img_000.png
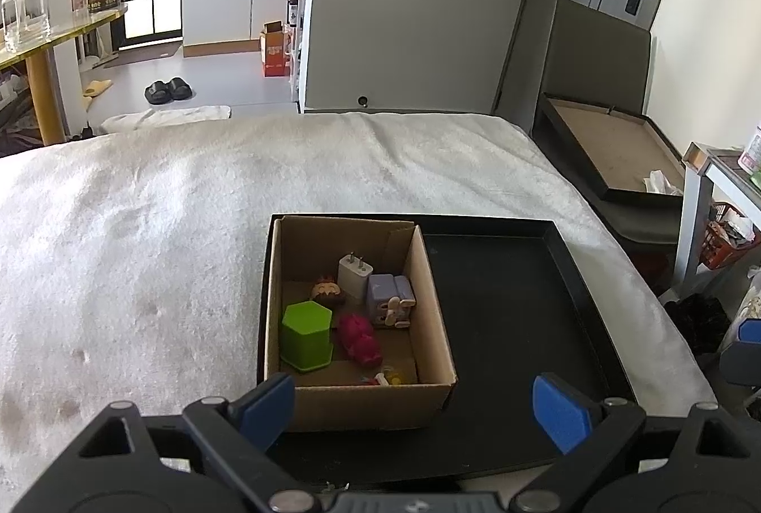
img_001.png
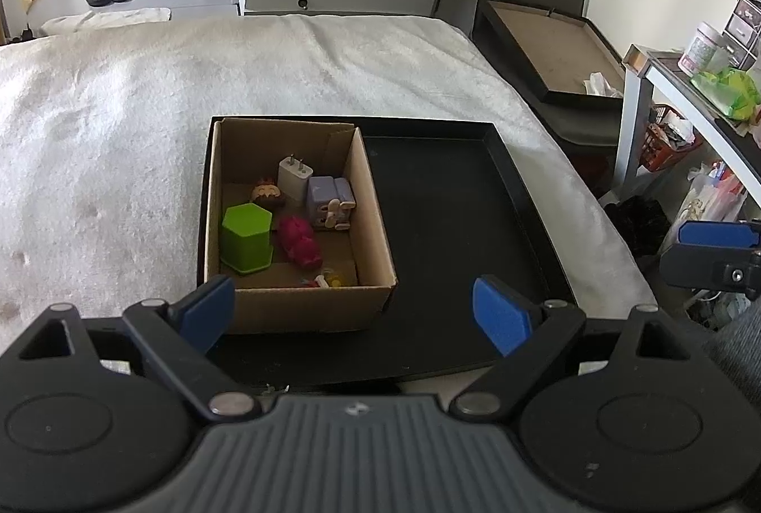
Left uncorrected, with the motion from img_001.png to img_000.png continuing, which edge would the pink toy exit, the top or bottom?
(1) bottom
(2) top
(1) bottom
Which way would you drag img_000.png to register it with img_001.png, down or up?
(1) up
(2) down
(1) up
